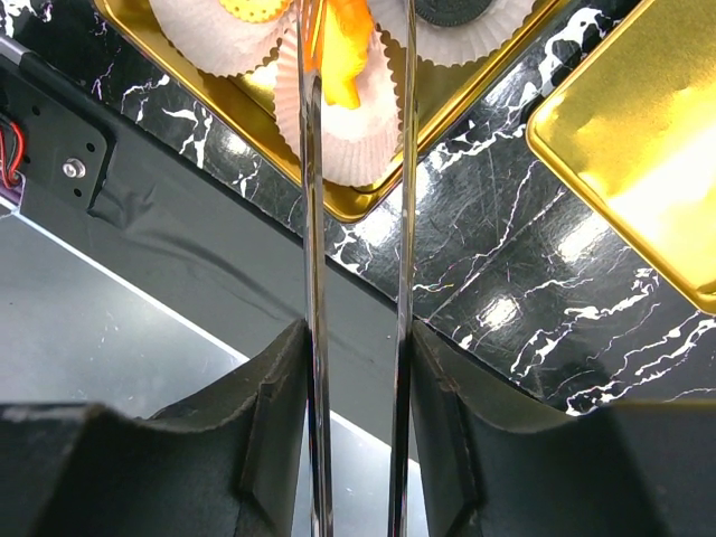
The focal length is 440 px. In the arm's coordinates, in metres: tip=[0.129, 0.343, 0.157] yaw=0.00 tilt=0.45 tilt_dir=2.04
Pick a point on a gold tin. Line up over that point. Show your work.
Gold tin: at (242, 100)
Where the gripper would land: (408, 199)
Offset right in the picture ≈ -0.093 m
Offset up in the picture ≈ 0.060 m
Picture right, in the arm's axes = (cos(yaw), sin(yaw)) = (cos(0.00), sin(0.00)) = (1.000, 0.000)
Picture up, in the arm's axes = (-sin(yaw), cos(yaw)) = (0.000, 1.000)
Move = offset right × picture right + offset up × picture up = -0.093 × (1.000, 0.000) + 0.060 × (0.000, 1.000) = (-0.093, 0.060) m
Target = tip + move = (0.129, 0.343) + (-0.093, 0.060) = (0.036, 0.403) m
Length of the move = √((-0.093)² + 0.060²) = 0.111 m
Lined up before the move (within 0.02 m)? 0.111 ≥ 0.02, so no
